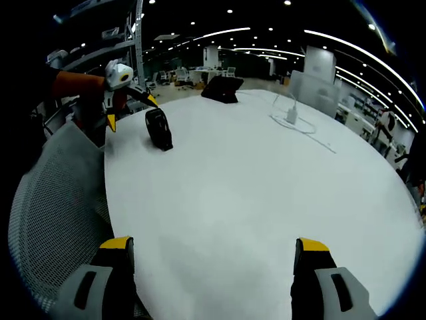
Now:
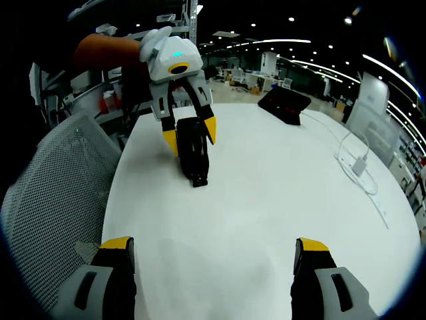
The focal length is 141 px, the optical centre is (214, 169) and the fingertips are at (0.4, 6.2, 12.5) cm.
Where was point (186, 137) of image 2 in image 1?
[154, 120]
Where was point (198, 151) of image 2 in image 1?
[163, 127]
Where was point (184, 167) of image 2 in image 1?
[155, 142]
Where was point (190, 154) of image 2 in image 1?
[158, 131]
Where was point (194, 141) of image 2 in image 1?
[160, 120]
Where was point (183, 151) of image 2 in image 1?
[155, 129]
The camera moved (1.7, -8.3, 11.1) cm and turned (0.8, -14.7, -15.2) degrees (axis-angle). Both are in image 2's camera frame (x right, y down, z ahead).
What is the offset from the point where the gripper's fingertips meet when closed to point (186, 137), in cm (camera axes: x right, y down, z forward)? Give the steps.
Match in image 1: (154, 120)
Lens distortion: too large to triangulate
Estimated depth ≈ 20.2 cm
Right of the camera ≈ -4.2 cm
Down from the camera ≈ -4.7 cm
Offset = (right, down, depth) − fingertips = (-4.2, -4.7, 20.2) − (0.4, 6.2, 12.5) = (-4.6, -10.9, 7.7) cm
Would closing now pinch that exact spot? no
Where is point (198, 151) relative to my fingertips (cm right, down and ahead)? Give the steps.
Match in image 1: (163, 127)
Lens distortion: too large to triangulate
Estimated depth ≈ 21.1 cm
Right of the camera = (x − centre x) × depth ÷ focal length = (198 − 214) × 21.1 ÷ 141 = -2.4 cm
Down from the camera = (y − centre y) × depth ÷ focal length = (151 − 169) × 21.1 ÷ 141 = -2.7 cm
Offset = (right, down, depth) − fingertips = (-2.4, -2.7, 21.1) − (0.4, 6.2, 12.5) = (-2.8, -8.9, 8.6) cm
Would closing now pinch that exact spot? no
